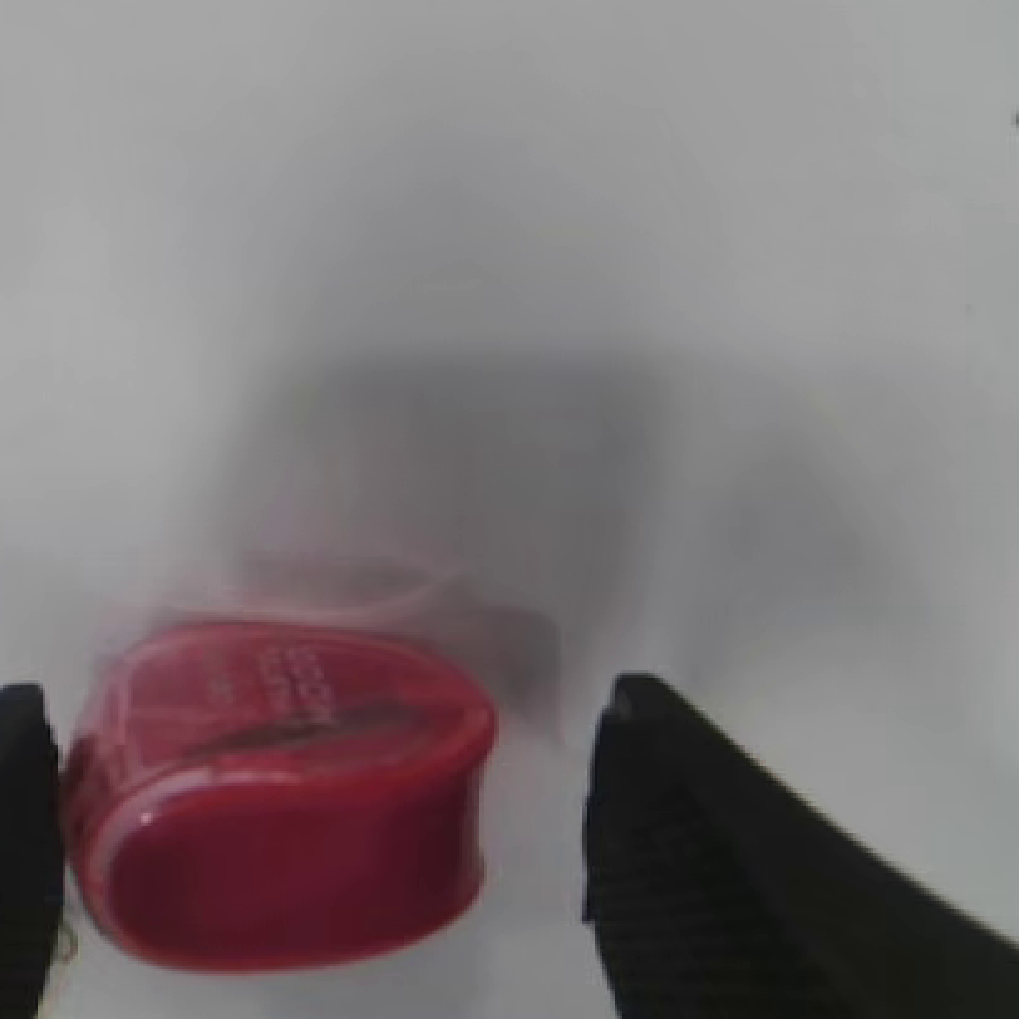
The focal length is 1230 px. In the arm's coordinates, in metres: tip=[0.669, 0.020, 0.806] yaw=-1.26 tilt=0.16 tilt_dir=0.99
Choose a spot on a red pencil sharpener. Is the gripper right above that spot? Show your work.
Red pencil sharpener: at (279, 791)
Where the gripper would land: (317, 714)
Offset right in the picture ≈ -0.002 m
Offset up in the picture ≈ 0.003 m
Picture right, in the arm's axes = (cos(yaw), sin(yaw)) = (cos(-1.26), sin(-1.26)) = (0.306, -0.952)
Picture up, in the arm's axes = (-sin(yaw), cos(yaw)) = (0.952, 0.306)
Move = offset right * picture right + offset up * picture up = -0.002 * (0.306, -0.952) + 0.003 * (0.952, 0.306) = (0.002, 0.003) m
Target = tip + move = (0.669, 0.020) + (0.002, 0.003) = (0.671, 0.023) m
Length of the move = sqrt(0.002^2 + 0.003^2) = 0.004 m
Lined up (within 0.02 m)? 0.004 < 0.02, so yes
